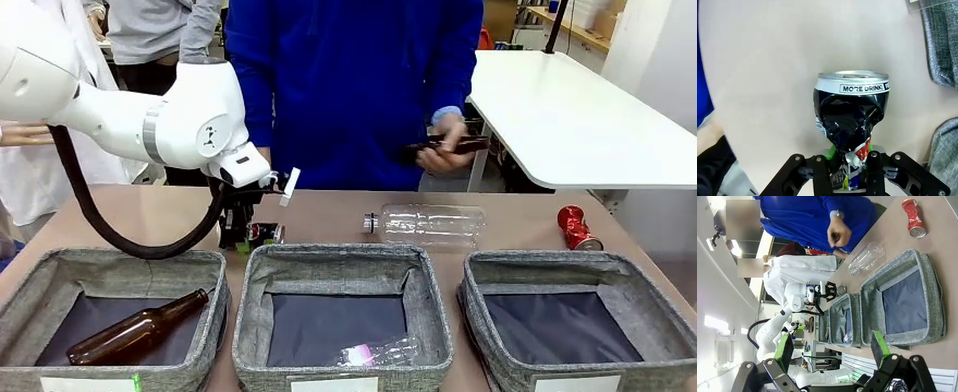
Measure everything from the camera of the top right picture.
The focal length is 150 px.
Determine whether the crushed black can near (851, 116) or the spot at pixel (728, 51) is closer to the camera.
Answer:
The crushed black can near (851, 116).
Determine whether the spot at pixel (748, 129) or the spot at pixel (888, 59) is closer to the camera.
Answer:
The spot at pixel (888, 59).
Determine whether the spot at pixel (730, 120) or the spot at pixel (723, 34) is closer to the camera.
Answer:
The spot at pixel (723, 34).
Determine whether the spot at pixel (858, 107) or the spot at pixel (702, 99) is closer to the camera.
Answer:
The spot at pixel (858, 107).
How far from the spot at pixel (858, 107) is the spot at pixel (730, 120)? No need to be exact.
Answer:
My estimate is 0.20 meters.
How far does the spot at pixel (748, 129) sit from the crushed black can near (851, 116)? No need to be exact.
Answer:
roughly 0.17 meters
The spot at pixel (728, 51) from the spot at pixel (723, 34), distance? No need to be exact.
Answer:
It comes to 0.03 meters.
